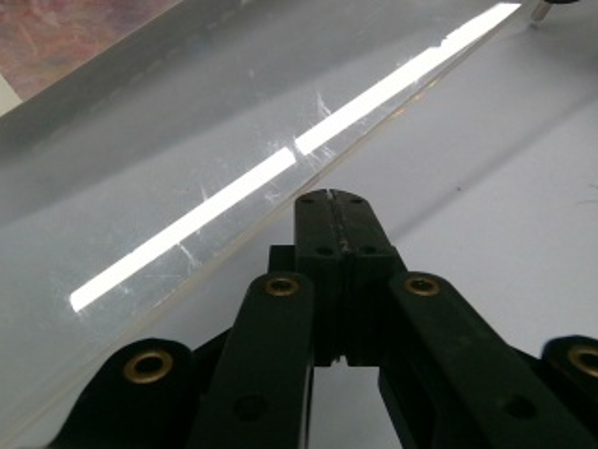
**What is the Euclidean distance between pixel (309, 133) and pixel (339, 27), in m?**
0.064 m.

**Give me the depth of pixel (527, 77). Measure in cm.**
18.2 cm.

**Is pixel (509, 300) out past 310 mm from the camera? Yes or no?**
No.

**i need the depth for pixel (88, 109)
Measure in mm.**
143 mm.

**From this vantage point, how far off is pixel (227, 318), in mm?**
116 mm.

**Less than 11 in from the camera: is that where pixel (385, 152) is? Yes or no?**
Yes.

